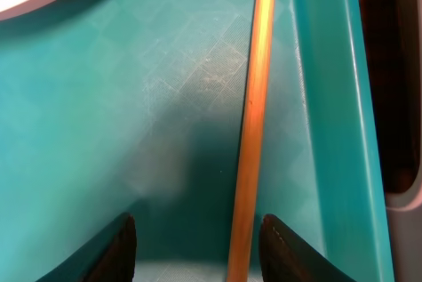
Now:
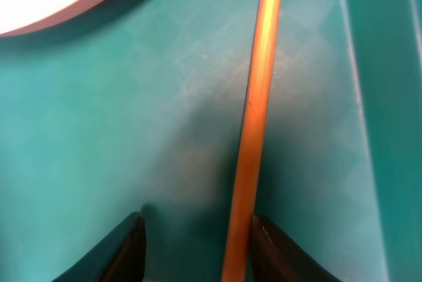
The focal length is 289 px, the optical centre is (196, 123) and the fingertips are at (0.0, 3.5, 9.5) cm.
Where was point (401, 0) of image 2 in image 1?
[338, 10]
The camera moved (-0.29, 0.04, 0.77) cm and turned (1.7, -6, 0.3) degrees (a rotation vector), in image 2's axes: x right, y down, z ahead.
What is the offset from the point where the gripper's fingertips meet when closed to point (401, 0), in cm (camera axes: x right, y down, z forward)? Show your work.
Match in image 1: (338, 10)
Lens distortion: small
With the camera's turn undone = (338, 10) rotated by (-1.7, 6, -0.3) degrees = (375, 13)
Disparity in x = 375 - 401 = -26 px
Pixels from centre = 375 - 196 = 179 px
Depth = (focal length * move right - pixels from centre * move ahead) / disparity = (289 * (-0.29) - 179 * 0.77) / (-26) = (-83.81 - 137.83) / (-26) = -221.64 / (-26) = 8.5 cm
Right of the camera = (x - centre x) * depth / focal length = (401 - 196) * 8.5 / 289 = 6.0 cm
Down from the camera = (y - centre y) * depth / focal length = (0 - 123) * 8.5 / 289 = -3.6 cm
Offset = (right, down, depth) - fingertips = (6.0, -3.6, 8.5) - (0.0, 3.5, 9.5) = (6.0, -7.1, -1.0) cm
Between the fingers? no
